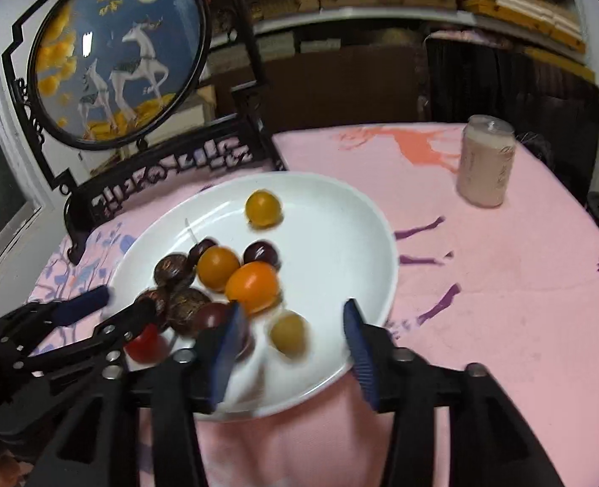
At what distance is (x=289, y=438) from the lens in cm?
12.4

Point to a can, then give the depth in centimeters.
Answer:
[486, 161], 20.2 centimeters

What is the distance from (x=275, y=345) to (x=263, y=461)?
0.254 ft

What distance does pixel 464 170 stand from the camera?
0.767 feet

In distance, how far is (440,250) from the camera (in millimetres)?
204

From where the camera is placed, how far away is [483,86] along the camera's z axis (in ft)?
2.089

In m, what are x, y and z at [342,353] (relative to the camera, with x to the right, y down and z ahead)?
(0.025, 0.062, 0.136)

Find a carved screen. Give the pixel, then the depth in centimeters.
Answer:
(121,62), 22.8 centimeters

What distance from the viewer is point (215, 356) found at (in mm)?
82

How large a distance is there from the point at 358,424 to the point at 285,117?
41.93 inches

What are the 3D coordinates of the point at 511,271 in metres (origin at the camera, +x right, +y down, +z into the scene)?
(0.184, 0.025, 0.169)

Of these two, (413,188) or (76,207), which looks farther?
(76,207)

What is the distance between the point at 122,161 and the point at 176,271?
25.0cm

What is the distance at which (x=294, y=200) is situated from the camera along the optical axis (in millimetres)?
275

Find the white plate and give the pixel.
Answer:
(365, 235)

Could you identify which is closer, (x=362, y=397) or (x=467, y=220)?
(x=362, y=397)

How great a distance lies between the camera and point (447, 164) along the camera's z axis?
309 mm

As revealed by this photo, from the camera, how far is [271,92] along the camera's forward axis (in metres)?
0.923

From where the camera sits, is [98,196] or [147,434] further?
[98,196]

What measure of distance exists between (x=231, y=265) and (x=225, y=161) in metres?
0.236
